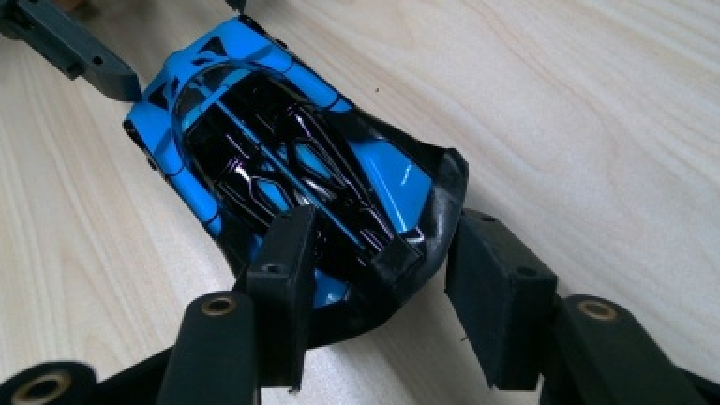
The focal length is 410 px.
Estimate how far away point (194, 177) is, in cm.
13.6
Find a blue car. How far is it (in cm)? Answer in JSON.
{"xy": [261, 145], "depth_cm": 13.0}
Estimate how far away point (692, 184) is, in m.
0.12
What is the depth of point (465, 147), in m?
0.14
